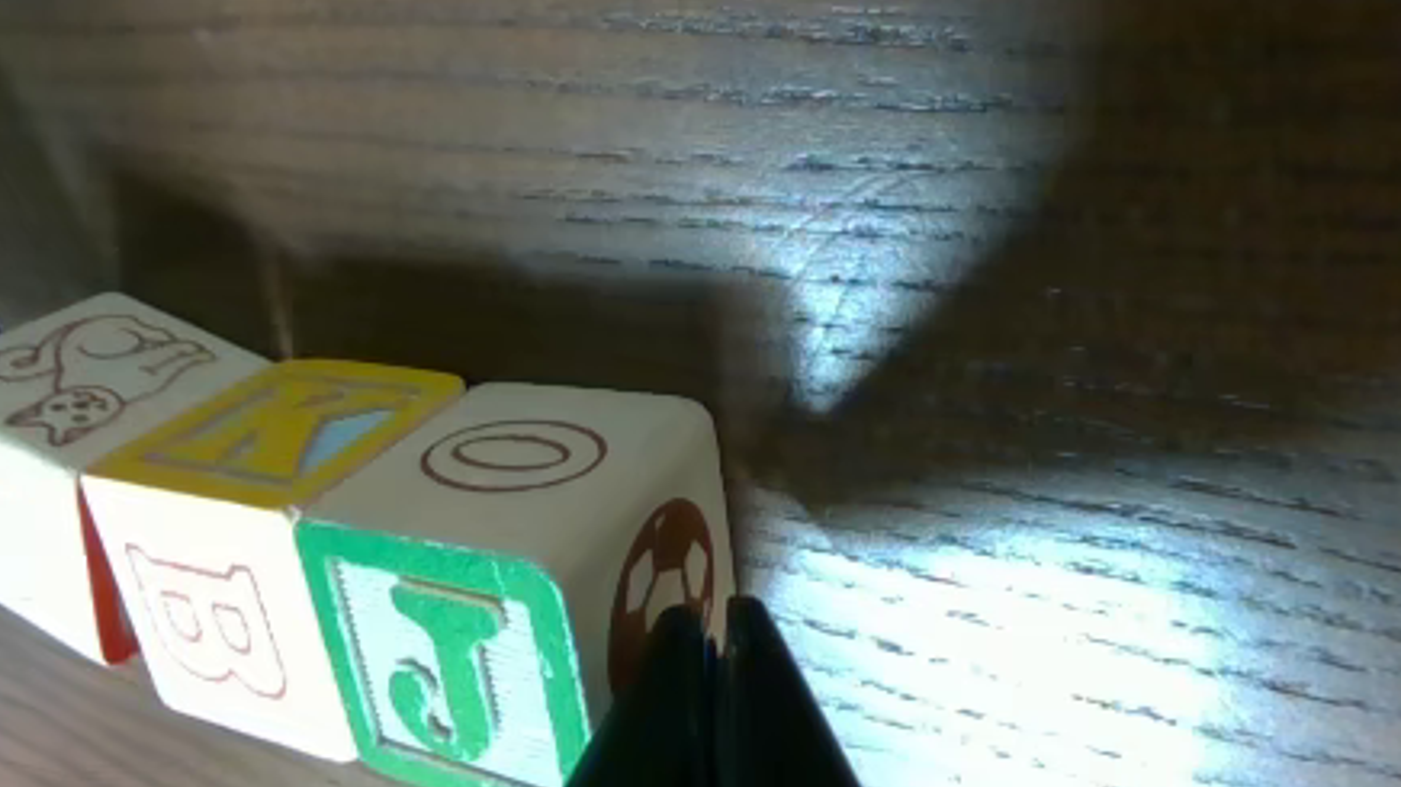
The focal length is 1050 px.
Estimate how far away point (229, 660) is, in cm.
10.2
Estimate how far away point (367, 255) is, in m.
0.12
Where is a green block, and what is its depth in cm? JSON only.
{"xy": [441, 618], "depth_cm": 8.7}
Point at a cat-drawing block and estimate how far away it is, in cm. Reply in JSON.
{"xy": [200, 493], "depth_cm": 9.6}
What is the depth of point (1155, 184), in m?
0.08
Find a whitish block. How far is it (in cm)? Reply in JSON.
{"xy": [20, 406], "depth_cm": 11.5}
